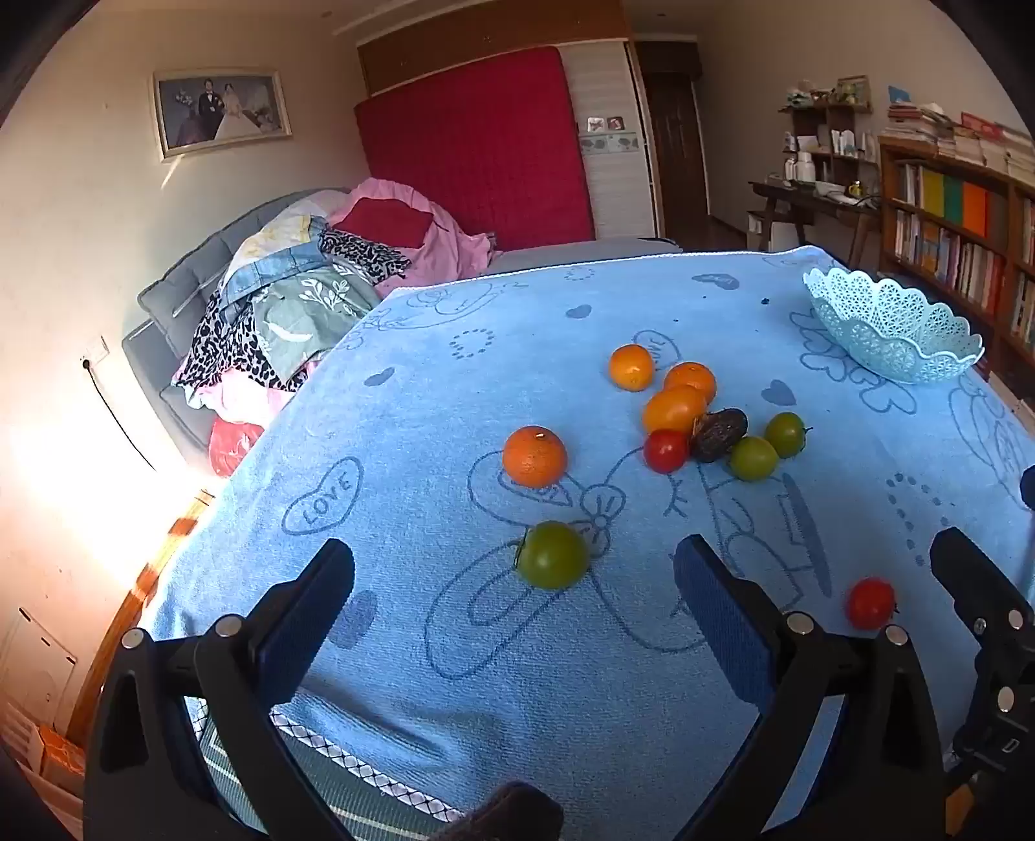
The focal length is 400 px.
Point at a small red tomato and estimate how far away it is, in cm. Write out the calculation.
Location: (666, 451)
Endpoints: (666, 429), (666, 473)
Apparent size = 473 − 429 = 44 px
Actual size ≈ 2.6 cm
Depth = focal length × actual size / apparent size = 400 × 2.6 / 44 = 23.6 cm
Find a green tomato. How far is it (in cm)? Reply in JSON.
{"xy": [551, 559], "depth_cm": 17.5}
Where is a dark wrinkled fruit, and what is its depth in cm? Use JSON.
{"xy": [720, 430], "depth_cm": 21.2}
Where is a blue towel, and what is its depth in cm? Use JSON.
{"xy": [461, 678], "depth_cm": 15.5}
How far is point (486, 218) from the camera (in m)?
2.893
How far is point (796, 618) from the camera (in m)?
0.062
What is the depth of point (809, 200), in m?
1.356
